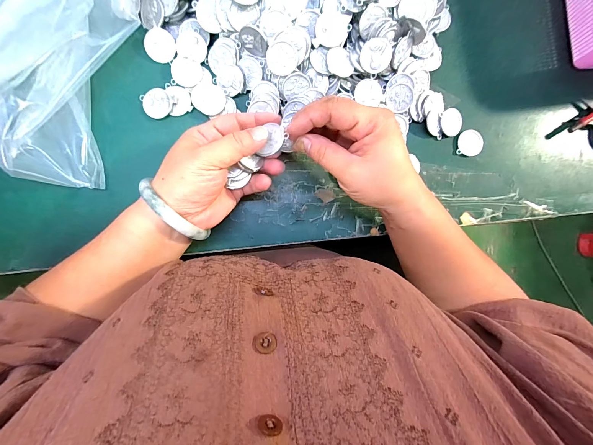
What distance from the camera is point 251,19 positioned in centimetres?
26.6

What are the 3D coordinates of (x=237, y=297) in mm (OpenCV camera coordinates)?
(-40, 51, 189)

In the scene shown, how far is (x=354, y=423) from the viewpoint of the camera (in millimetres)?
145

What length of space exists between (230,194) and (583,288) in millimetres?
1665

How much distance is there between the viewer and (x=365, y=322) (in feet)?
0.614

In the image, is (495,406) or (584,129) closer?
(495,406)

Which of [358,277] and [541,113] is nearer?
[358,277]

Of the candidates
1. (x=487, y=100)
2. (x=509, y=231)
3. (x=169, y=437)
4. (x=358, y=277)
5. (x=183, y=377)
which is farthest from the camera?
(x=509, y=231)

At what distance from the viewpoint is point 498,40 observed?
322 millimetres

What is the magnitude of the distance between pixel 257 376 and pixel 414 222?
166 millimetres

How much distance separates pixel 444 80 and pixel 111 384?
39.5 centimetres

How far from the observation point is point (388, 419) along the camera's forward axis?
0.479 ft

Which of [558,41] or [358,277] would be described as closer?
[358,277]

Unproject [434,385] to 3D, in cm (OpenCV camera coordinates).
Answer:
(7.7, 9.1, 15.7)

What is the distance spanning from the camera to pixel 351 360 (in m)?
0.168

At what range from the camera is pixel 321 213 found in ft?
0.999

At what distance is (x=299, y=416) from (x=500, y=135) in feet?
1.171

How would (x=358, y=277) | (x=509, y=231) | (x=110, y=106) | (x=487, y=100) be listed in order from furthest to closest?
(x=509, y=231), (x=487, y=100), (x=110, y=106), (x=358, y=277)

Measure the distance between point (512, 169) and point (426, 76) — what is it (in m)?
0.149

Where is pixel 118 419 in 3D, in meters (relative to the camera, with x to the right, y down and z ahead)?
(-0.084, 0.093, 0.131)

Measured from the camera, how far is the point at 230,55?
0.279m

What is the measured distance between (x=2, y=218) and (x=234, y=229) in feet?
0.719

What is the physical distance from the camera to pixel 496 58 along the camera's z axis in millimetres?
322
